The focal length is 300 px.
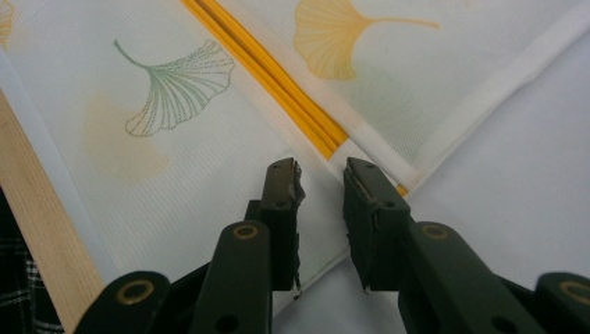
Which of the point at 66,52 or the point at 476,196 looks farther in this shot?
the point at 66,52

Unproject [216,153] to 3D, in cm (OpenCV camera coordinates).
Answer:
(-3.1, -0.5, 12.1)

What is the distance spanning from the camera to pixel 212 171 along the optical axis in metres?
0.12

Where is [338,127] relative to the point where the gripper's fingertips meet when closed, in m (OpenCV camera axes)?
(0.010, -0.023, 0.016)

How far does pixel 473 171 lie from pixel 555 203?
29 millimetres

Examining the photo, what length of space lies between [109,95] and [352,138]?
0.396 feet

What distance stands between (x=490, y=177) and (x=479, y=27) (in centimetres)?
6.9

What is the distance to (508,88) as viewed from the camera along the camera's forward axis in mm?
122

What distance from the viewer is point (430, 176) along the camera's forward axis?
0.371 ft

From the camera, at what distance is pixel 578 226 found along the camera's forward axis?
0.346 ft

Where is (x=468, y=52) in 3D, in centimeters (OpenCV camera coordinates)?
(7.5, -5.0, 13.0)

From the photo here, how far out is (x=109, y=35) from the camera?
0.16 meters

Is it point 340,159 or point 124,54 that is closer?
point 340,159

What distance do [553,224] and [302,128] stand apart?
99 millimetres

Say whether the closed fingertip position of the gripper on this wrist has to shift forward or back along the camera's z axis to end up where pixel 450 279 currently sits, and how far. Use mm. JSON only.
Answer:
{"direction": "back", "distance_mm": 59}

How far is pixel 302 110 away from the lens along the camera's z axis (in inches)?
5.24

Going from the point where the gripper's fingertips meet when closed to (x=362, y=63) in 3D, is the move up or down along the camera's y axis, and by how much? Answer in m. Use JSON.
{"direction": "up", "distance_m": 0.053}

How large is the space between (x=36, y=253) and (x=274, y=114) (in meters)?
0.13

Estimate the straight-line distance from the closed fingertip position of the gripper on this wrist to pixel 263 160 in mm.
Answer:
22

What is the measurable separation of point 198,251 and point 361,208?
2.26 inches

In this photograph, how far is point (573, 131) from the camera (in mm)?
116

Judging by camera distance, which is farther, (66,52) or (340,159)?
(66,52)

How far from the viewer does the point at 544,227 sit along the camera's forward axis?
107mm

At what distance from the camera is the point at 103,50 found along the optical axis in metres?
0.16

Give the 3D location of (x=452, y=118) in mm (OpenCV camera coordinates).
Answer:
(64, -19, 122)
